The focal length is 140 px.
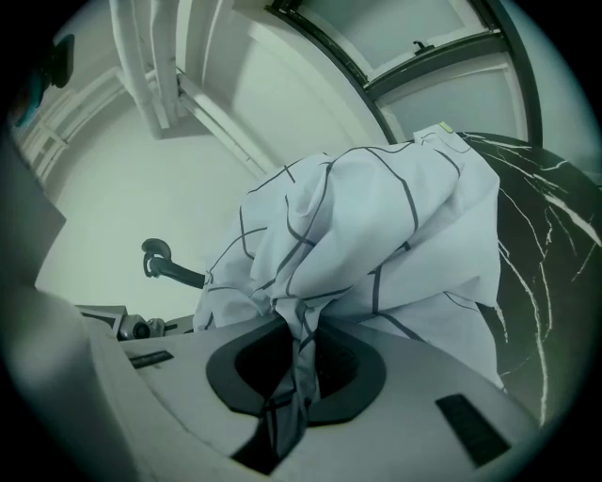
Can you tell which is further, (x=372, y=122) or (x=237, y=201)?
(x=237, y=201)

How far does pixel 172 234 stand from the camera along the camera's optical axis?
0.97m

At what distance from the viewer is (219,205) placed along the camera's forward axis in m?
1.18

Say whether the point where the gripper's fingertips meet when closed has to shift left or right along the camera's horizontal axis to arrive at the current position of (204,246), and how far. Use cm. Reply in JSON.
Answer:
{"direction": "left", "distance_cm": 86.3}

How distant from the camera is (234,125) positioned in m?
0.78

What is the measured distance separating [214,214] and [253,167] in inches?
21.76

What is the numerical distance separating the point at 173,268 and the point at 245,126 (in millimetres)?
1138

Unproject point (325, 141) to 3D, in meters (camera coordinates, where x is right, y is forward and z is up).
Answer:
(0.146, 0.750, 0.584)

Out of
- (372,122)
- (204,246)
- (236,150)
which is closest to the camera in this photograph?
(372,122)

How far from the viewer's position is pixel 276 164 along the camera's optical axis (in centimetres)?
107.2

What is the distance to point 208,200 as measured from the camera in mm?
1127

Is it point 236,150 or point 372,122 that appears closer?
point 372,122

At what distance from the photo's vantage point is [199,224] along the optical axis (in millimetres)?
1102

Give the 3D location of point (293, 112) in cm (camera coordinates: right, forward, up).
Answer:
(-5.1, 68.0, 75.2)

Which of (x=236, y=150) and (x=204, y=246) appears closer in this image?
(x=236, y=150)

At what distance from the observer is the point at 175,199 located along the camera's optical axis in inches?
38.17

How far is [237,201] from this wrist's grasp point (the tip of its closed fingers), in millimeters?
1370

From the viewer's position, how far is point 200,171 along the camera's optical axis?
1.07 metres

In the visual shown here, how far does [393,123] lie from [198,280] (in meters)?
1.39

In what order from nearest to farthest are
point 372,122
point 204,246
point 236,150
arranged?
1. point 372,122
2. point 236,150
3. point 204,246

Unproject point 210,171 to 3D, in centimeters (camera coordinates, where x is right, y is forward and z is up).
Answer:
(-84.4, 111.2, 62.2)

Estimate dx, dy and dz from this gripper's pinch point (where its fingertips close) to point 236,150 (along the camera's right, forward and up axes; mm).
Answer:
(-495, 833, 740)

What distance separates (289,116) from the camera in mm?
712

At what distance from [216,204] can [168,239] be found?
525mm

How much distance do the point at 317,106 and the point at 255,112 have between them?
0.50 metres

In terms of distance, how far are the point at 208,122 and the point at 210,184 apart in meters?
0.53
